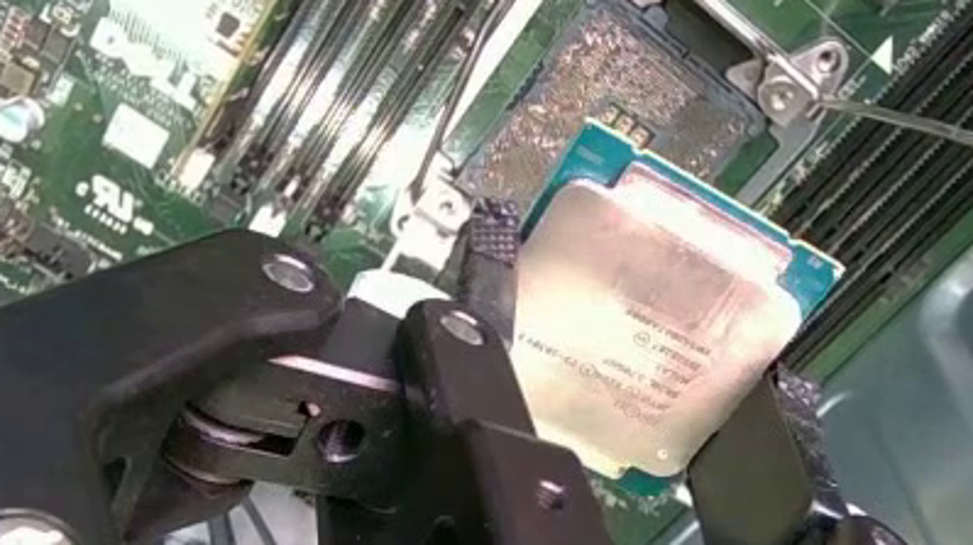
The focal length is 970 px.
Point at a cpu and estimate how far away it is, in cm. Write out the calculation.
Pixel: (663, 318)
Opposite edges: (518, 249), (750, 385)
Size in the image = sqrt((750 - 518)^2 + (385 - 249)^2) = 269 px
Physical size ≈ 4.1 cm
Depth = focal length * physical size / size in the image = 970 * 4.1 / 269 = 14.8 cm
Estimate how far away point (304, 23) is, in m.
0.219
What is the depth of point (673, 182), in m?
0.142
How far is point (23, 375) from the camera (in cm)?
7.5
